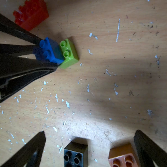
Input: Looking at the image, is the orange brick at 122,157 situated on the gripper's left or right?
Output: right
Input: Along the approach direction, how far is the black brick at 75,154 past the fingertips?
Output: The black brick at 75,154 is 0.013 meters ahead.
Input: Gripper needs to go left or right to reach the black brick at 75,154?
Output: It's left for the black brick at 75,154.
